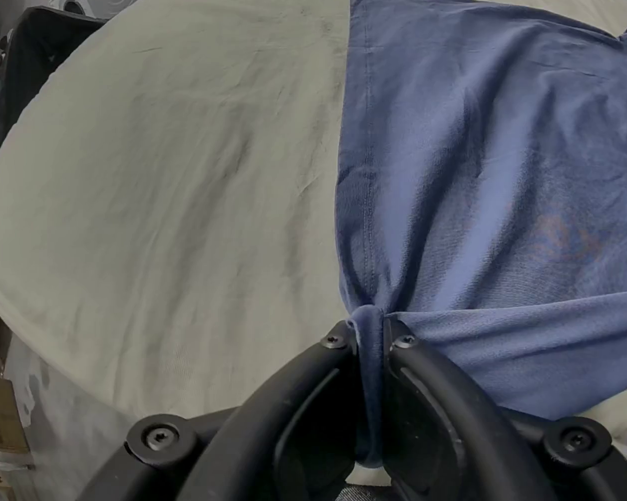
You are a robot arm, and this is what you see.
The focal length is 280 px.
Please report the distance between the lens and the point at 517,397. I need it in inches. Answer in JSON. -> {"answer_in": 4.0}
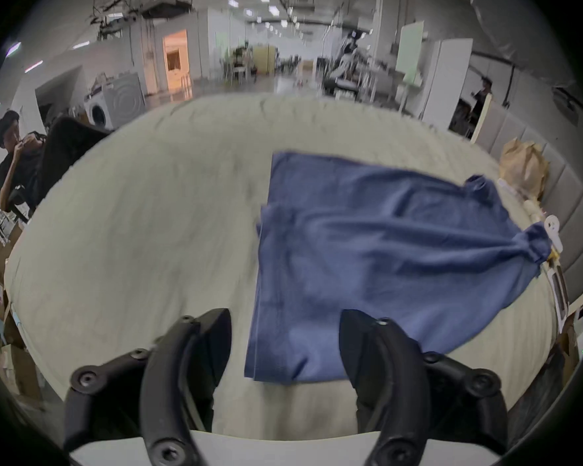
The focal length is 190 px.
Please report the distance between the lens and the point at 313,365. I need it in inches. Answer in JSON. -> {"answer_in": 4.6}
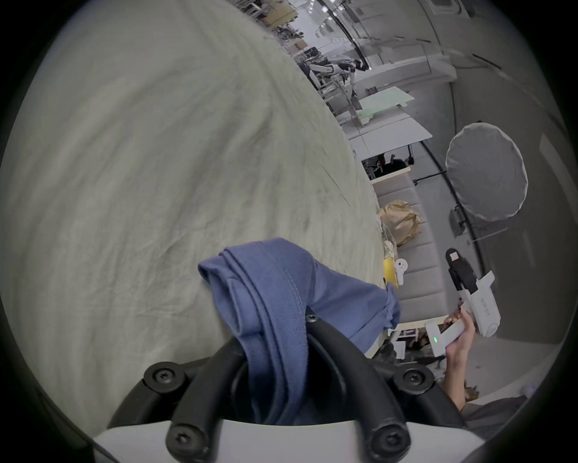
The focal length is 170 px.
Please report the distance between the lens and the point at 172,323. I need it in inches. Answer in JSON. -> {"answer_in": 2.6}
